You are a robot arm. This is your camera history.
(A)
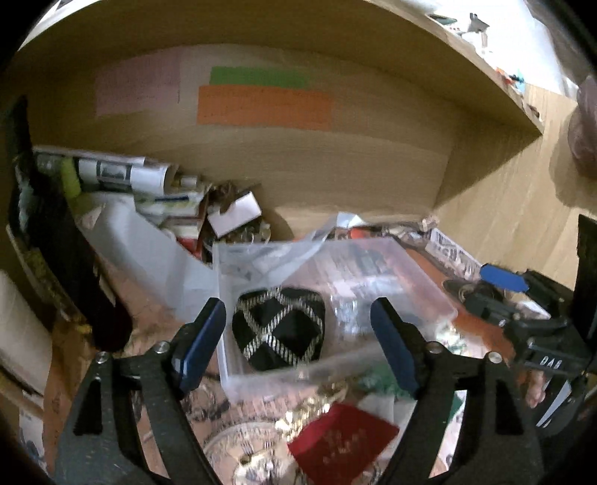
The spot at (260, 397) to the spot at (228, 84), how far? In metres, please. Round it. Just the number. 0.40
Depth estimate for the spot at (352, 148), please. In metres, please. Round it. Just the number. 0.38
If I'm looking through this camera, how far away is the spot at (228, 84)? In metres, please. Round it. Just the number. 0.27
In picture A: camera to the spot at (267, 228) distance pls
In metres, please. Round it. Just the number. 0.36
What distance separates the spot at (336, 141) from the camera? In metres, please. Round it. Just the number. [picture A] 0.36
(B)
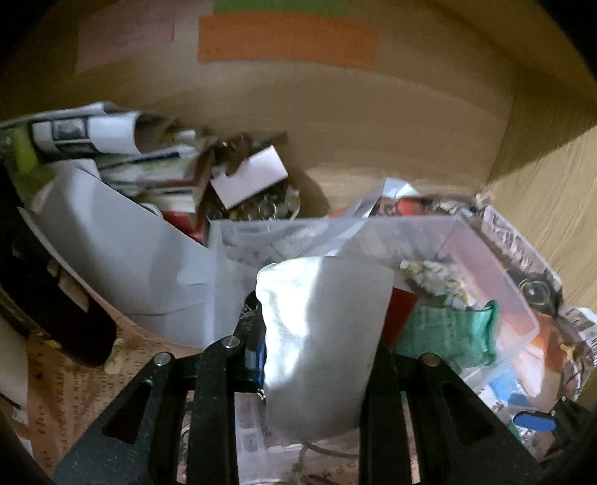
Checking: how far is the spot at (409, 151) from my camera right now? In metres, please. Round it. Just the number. 0.30
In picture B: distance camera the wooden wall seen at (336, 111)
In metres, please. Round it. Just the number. 0.25
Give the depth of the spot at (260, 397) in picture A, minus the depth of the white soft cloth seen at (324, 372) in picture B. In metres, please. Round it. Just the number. 0.12
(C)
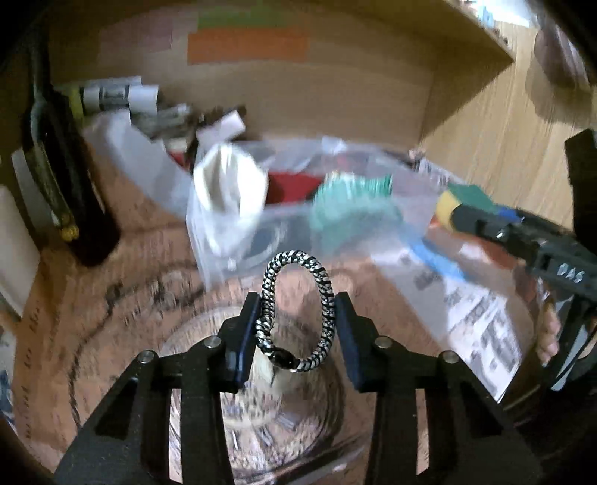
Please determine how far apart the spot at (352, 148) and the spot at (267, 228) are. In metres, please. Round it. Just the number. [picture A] 0.21
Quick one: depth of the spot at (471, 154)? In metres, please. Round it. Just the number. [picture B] 0.31
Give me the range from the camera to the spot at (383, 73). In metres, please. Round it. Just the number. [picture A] 0.30
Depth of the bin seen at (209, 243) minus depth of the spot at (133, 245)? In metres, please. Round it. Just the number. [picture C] -0.06
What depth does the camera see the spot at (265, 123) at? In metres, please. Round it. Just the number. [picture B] 0.25
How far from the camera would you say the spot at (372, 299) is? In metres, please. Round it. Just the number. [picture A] 0.32
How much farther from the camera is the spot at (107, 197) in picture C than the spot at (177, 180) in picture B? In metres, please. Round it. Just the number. 0.05
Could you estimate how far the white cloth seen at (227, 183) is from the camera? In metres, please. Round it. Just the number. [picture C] 0.20
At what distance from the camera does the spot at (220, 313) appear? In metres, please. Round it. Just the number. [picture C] 0.18
